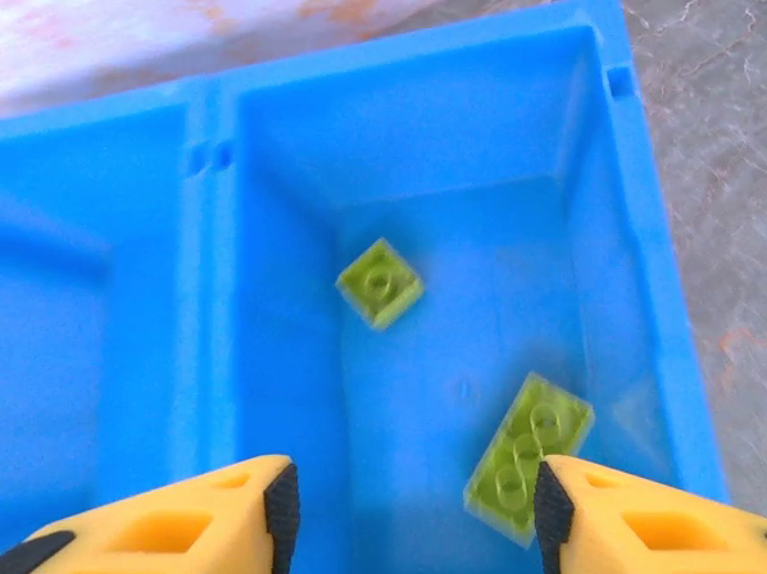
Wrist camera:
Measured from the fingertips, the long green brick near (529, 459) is 14 cm away.
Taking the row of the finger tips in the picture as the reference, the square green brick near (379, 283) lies above it.
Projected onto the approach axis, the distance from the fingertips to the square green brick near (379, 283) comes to 16 cm.
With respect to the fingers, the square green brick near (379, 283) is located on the left.
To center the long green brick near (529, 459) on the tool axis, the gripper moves 5 cm right and 9 cm down.
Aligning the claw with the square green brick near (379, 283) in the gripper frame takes 2 cm left and 4 cm down.
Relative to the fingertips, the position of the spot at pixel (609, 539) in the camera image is lower.
